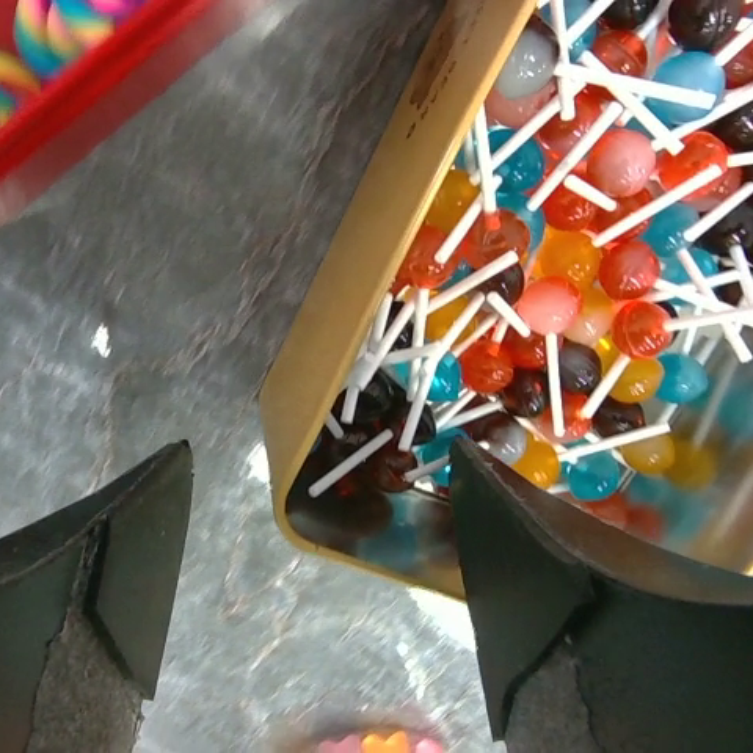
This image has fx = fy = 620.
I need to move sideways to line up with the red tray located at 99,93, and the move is 2.9 centimetres to the left.
